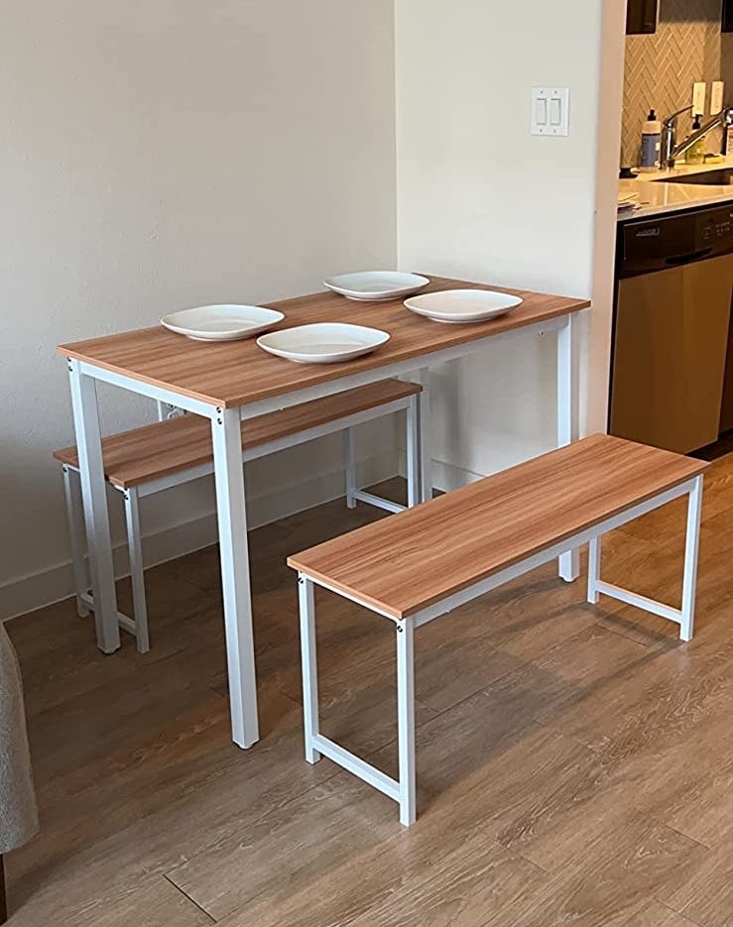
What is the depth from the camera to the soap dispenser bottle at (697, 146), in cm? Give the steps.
Opposite edges: (699, 116), (689, 164)
Actual size across the view ≈ 19.1 cm
Apparent size = √((699 − 689)² + (164 − 116)²) = 49 px
Focal length ≈ 1120 px
Depth = focal length × actual size ÷ apparent size = 1120 × 19.1 ÷ 49 = 436.6 cm
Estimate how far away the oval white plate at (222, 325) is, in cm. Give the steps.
Opposite edges: (160, 321), (282, 321)
Actual size across the view ≈ 28.3 cm
Apparent size = 282 − 160 = 122 px
Depth = focal length × actual size ÷ apparent size = 1120 × 28.3 ÷ 122 = 259.8 cm
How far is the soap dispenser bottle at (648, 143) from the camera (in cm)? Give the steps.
Opposite edges: (651, 108), (648, 169)
Actual size across the view ≈ 22.2 cm
Apparent size = √((651 − 648)² + (169 − 108)²) = 61 px
Depth = focal length × actual size ÷ apparent size = 1120 × 22.2 ÷ 61 = 407.6 cm
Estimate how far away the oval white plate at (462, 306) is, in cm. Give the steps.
Opposite edges: (403, 303), (522, 303)
Actual size across the view ≈ 28.6 cm
Apparent size = 522 − 403 = 119 px
Depth = focal length × actual size ÷ apparent size = 1120 × 28.6 ÷ 119 = 269.2 cm
